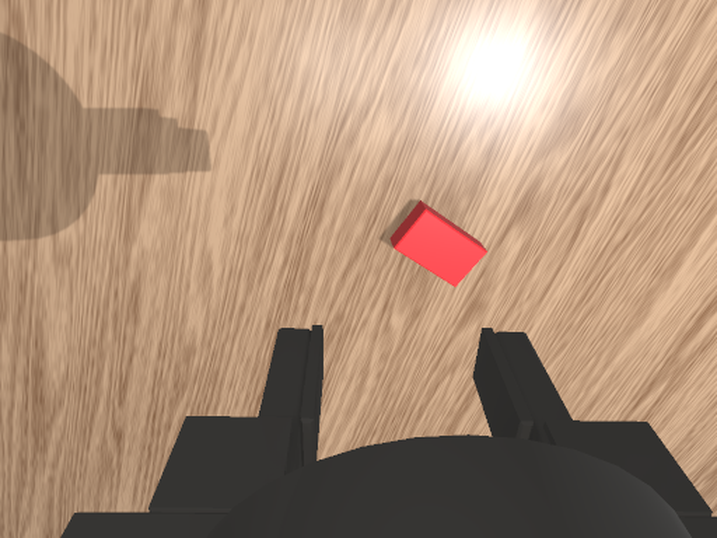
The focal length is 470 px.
need distance the block at pixel x=437, y=244 to the spot at x=588, y=387
No need to be exact.
172 mm
The block at pixel x=437, y=244 and the spot at x=101, y=58: which of them is farther from the lens?
the block at pixel x=437, y=244
What's the length of the vector from the spot at x=238, y=39 to the spot at x=530, y=194? No need to be exact.
160 mm
Give me the depth of the spot at x=58, y=478. No need to be exact.
315 mm
Could you estimate how far the spot at x=565, y=398 is from the camera? No need to be exact.
328 mm
For this image, is the camera closer to the spot at x=231, y=97 or not, when compared with the spot at x=588, y=387? Write 1 for yes and 0 for no.
1
The spot at x=530, y=194 closer than the spot at x=238, y=39? Write 1 for yes and 0 for no.
0
